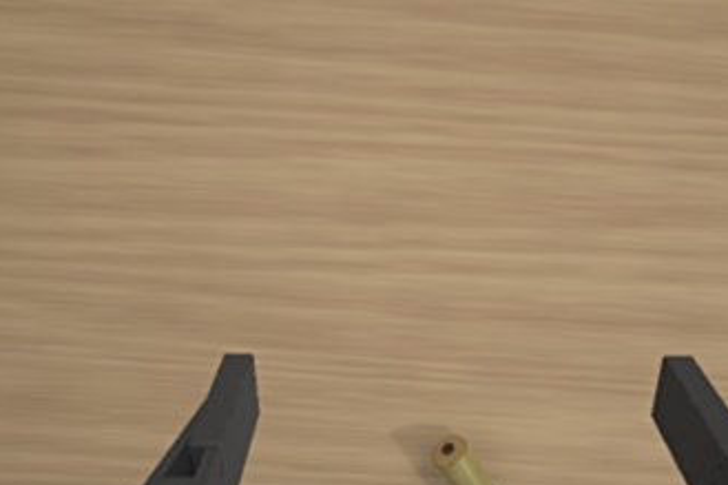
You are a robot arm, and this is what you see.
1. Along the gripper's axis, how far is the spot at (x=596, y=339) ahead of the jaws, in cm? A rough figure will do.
Estimated 10 cm.
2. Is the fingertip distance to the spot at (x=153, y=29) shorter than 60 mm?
no
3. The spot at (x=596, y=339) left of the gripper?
no
